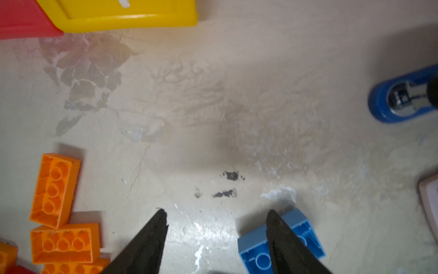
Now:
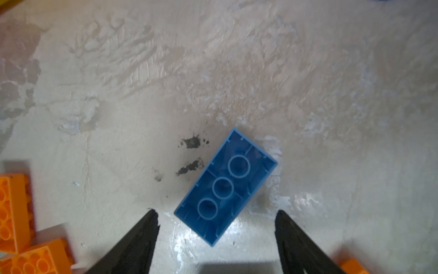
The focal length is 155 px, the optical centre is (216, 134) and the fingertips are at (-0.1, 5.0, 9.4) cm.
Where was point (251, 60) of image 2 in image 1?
[290, 131]
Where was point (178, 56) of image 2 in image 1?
[238, 110]
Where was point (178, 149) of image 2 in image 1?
[219, 177]
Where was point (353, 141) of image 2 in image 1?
[345, 207]
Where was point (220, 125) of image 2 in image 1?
[256, 169]
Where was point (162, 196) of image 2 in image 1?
[196, 210]
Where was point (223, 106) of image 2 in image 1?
[262, 156]
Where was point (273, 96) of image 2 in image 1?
[299, 160]
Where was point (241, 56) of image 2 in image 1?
[283, 126]
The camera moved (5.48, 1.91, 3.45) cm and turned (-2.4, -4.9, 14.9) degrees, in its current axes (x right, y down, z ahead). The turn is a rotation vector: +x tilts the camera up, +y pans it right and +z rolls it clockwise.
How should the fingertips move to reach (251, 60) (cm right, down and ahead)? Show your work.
Same point in image 1: (290, 131)
Lens distortion: small
With the camera's turn undone = (290, 131) rotated by (2.4, 4.9, -14.9) degrees = (303, 103)
Parallax in x = 303 - 251 = 52 px
Pixels from centre = 303 - 216 = 87 px
Depth = (focal length * move right - pixels from centre * move ahead) / parallax = (155 * 5.48 - 87 * 3.45) / 52 = (849.4 - 300.15) / 52 = 549.25 / 52 = 10.6 cm
Right of the camera ~ 2.4 cm
Down from the camera ~ -4.8 cm
From the fingertips = (right, down, depth) - fingertips = (2.4, -4.8, 10.6) - (-0.1, 5.0, 9.4) = (2.5, -9.8, 1.2) cm
Between the fingers? no
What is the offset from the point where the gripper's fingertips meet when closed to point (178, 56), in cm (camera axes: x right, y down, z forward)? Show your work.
Same point in image 1: (238, 110)
Lens distortion: small
With the camera's turn undone = (238, 110) rotated by (2.4, 4.9, -14.9) degrees = (244, 96)
Parallax in x = 244 - 178 = 66 px
Pixels from centre = 244 - 216 = 28 px
Depth = (focal length * move right - pixels from centre * move ahead) / parallax = (155 * 5.48 - 28 * 3.45) / 66 = (849.4 - 96.6) / 66 = 752.8 / 66 = 11.4 cm
Right of the camera ~ -2.8 cm
Down from the camera ~ -5.4 cm
From the fingertips = (right, down, depth) - fingertips = (-2.8, -5.4, 11.4) - (-0.1, 5.0, 9.4) = (-2.7, -10.4, 2.0) cm
Between the fingers? no
